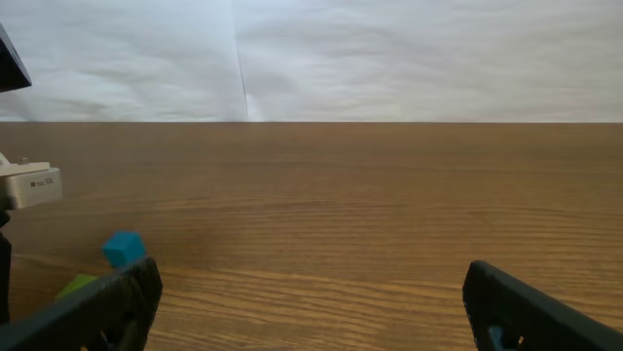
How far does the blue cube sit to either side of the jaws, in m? My estimate is 0.198 meters left.
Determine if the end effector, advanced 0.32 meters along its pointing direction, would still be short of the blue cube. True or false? false
